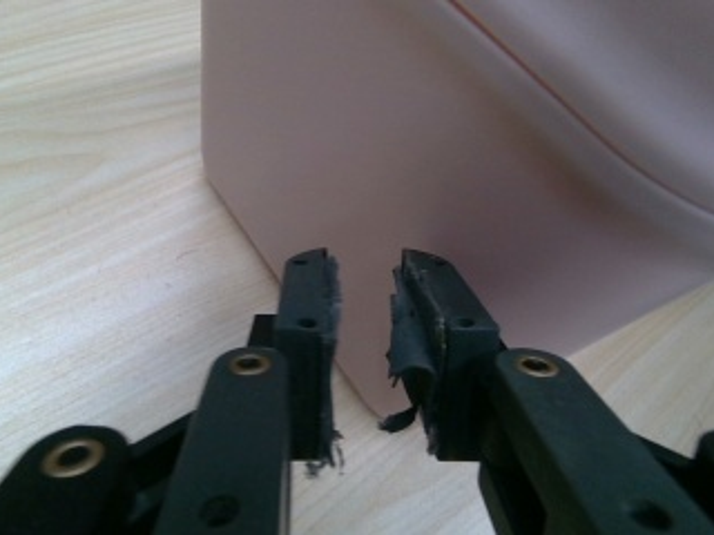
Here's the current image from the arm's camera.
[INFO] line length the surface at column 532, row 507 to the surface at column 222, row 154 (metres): 0.150
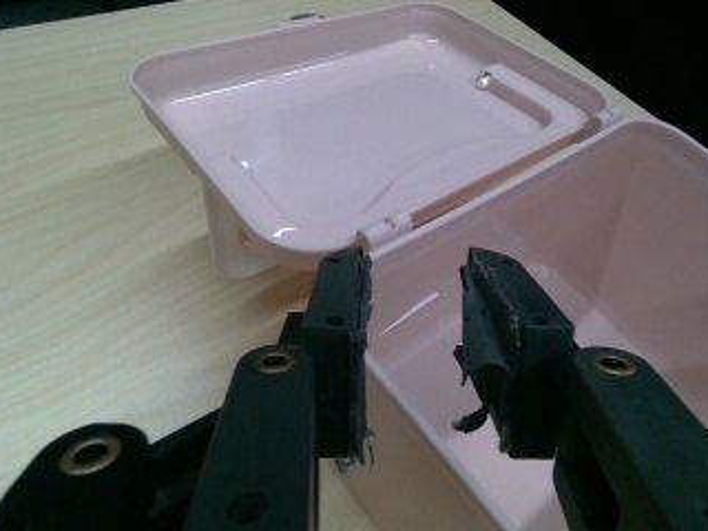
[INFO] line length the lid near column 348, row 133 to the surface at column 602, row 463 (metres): 0.224
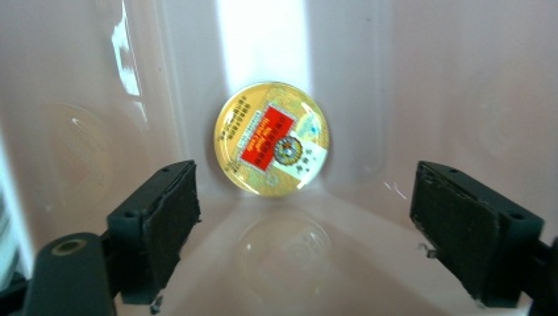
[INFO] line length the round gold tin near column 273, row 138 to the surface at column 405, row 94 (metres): 0.099
